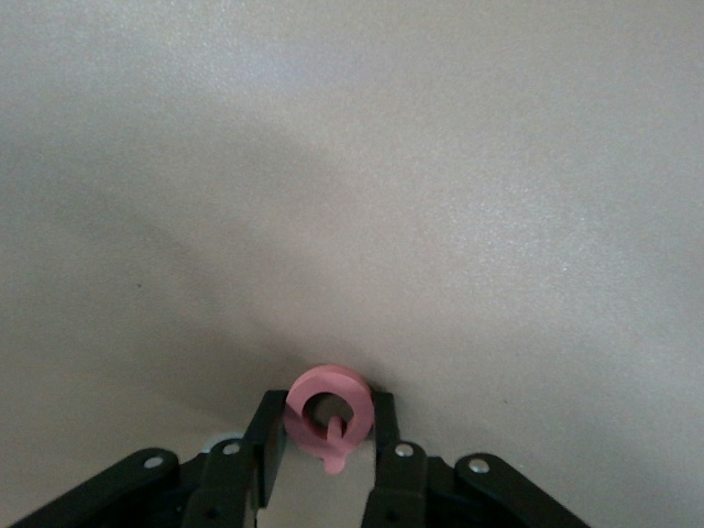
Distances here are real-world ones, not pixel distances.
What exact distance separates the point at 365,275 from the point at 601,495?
0.126 m

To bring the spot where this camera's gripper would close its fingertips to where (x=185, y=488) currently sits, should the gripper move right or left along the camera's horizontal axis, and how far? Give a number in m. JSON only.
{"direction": "left", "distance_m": 0.033}

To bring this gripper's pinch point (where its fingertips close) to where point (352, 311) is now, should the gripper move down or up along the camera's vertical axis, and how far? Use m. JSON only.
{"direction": "up", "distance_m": 0.047}

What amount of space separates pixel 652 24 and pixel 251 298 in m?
0.161

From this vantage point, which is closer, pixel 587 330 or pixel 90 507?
pixel 90 507

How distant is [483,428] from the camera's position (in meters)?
0.158

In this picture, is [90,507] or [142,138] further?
[142,138]

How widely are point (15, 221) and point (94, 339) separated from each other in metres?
0.047

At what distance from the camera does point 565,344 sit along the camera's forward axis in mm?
154

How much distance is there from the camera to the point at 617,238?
14.8 cm

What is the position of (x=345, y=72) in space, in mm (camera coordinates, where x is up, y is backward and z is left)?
(63, -137, 3)

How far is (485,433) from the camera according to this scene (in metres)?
0.158

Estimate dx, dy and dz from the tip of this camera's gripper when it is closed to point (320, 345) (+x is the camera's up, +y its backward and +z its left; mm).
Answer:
(35, 13, 2)

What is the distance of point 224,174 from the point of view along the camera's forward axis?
141 millimetres

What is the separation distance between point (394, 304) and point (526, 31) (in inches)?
3.91

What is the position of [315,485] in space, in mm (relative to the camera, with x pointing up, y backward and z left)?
(-82, -160, 15)

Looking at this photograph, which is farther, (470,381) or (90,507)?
(470,381)

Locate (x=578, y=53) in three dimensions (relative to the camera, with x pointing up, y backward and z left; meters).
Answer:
(0.071, -0.138, -0.073)

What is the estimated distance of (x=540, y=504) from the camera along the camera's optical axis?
0.095m

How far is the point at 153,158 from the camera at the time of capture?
139 mm

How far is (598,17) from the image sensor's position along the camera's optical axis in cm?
13.7

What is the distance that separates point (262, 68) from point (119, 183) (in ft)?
0.198

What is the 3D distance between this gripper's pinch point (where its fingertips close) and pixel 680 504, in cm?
14.0

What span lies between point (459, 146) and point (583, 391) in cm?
10.0

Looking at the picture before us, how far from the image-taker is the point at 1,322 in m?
0.146
